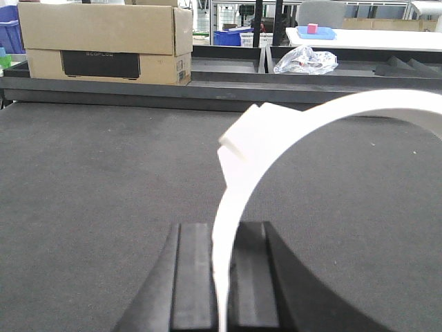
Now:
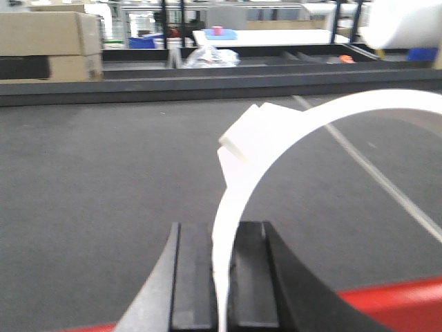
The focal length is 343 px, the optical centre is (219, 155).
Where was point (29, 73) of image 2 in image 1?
[118, 71]
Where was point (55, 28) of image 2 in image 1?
[149, 25]
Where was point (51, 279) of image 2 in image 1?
out of view
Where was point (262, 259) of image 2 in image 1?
on the gripper
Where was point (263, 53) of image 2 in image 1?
[366, 57]
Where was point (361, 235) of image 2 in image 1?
out of view
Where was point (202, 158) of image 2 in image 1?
[305, 196]
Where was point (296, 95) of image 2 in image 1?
hidden
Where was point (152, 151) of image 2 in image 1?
hidden
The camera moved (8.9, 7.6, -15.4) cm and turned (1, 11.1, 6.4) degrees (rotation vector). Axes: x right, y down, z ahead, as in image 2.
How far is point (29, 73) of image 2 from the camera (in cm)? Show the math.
Match in image 1: (118, 71)
Lens distortion: small
Corrected for the turn = (118, 71) rotated by (-1, -11.1, -6.4) degrees = (32, 87)
Disparity in y = 87 - 73 = 14 px
Pixels from centre = 87 - 155 = -68 px
Depth = (focal length · move down - pixels from centre · move ahead) / disparity = (343 · 7.6 - (-68) · (-15.4)) / 14 = (2606.8 - 1047.2) / 14 = 1559.6 / 14 = 111.4 cm
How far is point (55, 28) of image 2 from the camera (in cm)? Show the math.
Match in image 1: (149, 25)
Lens distortion: small
Corrected for the turn = (149, 25) rotated by (-1, -11.1, -6.4) degrees = (62, 36)
Disparity in y = 36 - 28 = 8 px, too small to triangulate
Estimated depth ≈ 109.0 cm
